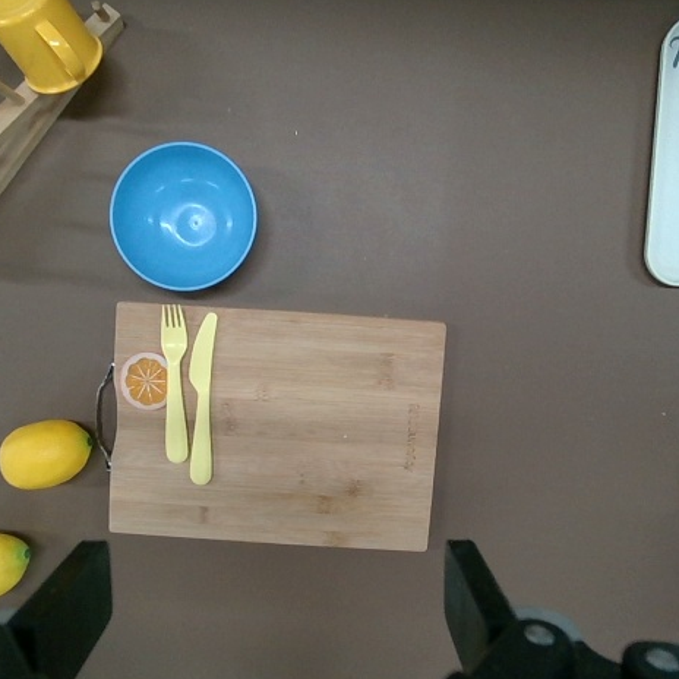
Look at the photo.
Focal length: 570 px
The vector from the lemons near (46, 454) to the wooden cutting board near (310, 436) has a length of 25.3 cm.
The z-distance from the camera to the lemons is 53.0 cm.
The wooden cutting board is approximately 32.3 cm in width.
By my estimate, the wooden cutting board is 57.4 cm from the camera.
